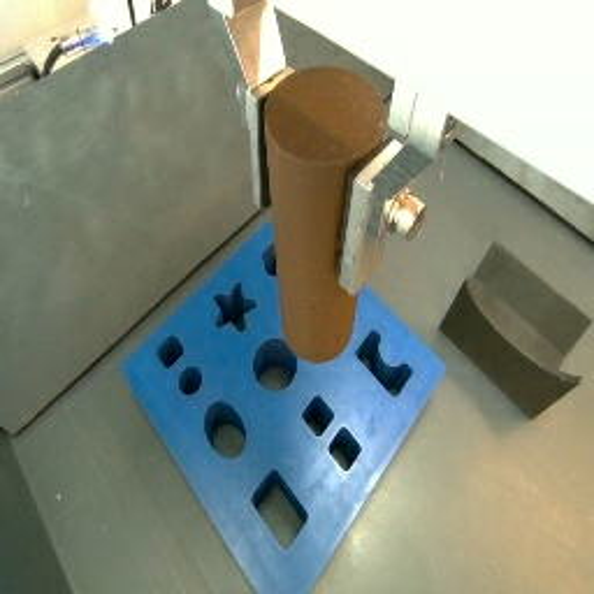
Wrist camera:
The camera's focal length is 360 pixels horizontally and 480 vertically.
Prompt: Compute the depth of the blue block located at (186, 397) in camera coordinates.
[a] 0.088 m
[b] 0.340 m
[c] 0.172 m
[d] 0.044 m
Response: [b] 0.340 m

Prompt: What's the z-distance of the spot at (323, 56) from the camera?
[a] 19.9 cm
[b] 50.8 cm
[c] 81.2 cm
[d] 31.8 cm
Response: [b] 50.8 cm

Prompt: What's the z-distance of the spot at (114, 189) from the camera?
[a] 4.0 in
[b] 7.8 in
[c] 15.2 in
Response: [c] 15.2 in

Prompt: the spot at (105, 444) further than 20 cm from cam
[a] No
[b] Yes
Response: [b] Yes

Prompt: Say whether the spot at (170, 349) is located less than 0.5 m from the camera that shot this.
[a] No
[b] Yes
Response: [b] Yes

